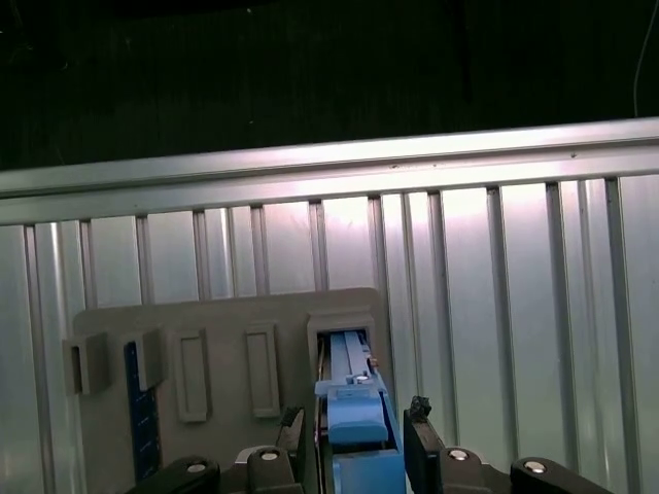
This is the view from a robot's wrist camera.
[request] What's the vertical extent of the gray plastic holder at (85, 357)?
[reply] 2.9cm
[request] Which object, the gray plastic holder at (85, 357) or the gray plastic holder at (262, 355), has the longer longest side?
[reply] the gray plastic holder at (262, 355)
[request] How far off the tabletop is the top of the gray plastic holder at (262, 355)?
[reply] 1.6cm
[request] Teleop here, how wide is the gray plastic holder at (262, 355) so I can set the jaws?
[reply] 1.7cm
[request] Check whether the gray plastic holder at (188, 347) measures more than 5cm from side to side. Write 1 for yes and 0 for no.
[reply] 0
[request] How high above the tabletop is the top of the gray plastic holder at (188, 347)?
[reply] 1.6cm
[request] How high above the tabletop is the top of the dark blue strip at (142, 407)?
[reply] 3.1cm
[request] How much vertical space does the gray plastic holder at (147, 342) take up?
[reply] 2.9cm
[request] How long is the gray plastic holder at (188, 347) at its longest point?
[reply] 5.9cm
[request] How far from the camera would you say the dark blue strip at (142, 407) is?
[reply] 25.2cm
